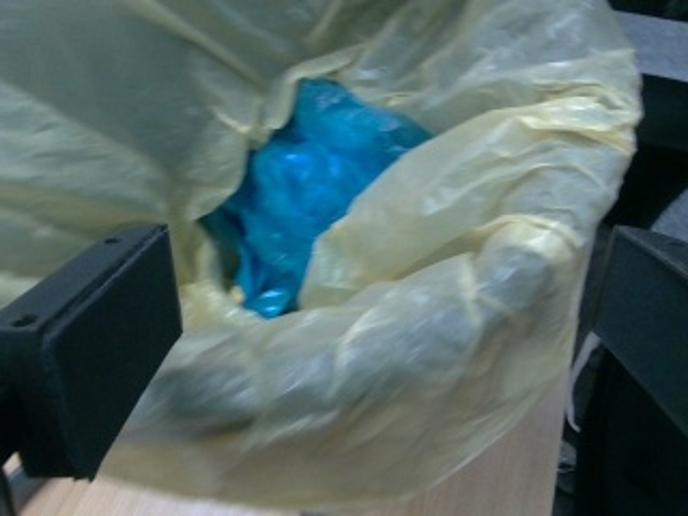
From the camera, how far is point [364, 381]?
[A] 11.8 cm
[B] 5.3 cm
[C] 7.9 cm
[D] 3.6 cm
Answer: [A]
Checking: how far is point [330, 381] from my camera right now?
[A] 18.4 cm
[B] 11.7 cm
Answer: [B]
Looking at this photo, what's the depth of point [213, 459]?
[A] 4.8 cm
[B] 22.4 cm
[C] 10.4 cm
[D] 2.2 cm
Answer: [C]
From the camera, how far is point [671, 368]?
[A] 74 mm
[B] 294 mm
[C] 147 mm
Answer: [A]
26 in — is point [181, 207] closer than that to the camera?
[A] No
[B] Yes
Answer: [B]
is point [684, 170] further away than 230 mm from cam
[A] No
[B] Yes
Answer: [B]
